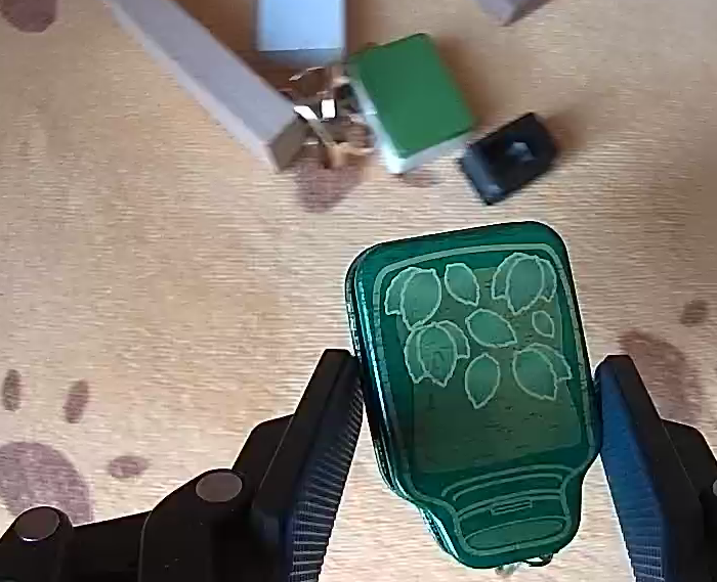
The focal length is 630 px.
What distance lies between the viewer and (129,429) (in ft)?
0.63

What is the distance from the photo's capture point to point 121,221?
0.20m

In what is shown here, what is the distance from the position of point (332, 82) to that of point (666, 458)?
0.512 ft

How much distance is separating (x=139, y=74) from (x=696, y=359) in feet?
0.74

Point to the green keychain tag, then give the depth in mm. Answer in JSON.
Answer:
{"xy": [478, 367], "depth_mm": 112}

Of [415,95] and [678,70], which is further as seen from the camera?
[678,70]

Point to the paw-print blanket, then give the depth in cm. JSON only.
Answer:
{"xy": [84, 227], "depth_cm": 20.2}

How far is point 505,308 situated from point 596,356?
10.6 cm

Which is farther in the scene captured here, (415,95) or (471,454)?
(415,95)

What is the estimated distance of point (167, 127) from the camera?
20.9cm

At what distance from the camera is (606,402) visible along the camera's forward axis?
10.9 cm

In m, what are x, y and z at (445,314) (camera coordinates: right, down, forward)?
(0.015, 0.004, 0.113)

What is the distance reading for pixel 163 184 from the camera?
206 millimetres

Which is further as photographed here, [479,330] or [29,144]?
[29,144]

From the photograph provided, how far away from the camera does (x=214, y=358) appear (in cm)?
19.7

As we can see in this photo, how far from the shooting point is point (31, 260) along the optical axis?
0.20 m

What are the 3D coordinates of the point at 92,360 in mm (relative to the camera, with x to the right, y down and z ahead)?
(-88, 25, 195)

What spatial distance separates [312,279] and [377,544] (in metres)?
0.09

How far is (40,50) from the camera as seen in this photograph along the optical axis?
211 millimetres
